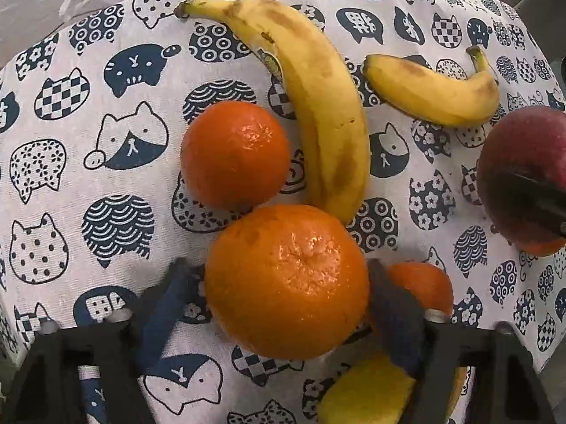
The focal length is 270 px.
The smaller orange width? [centimetres] Digits only. Answer: 4.6
What's the distance to the smaller orange from the camera position? [centimetres] Digits only. Answer: 10.0
I need the actual distance from the cat-print tablecloth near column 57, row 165 to the long banana near column 321, row 104, not the on-screen one. [centimetres] Digits only. Answer: 14.3
Can you tell me whether the yellow fruit or the short banana near column 431, row 93 is closer to the camera? Answer: yellow fruit
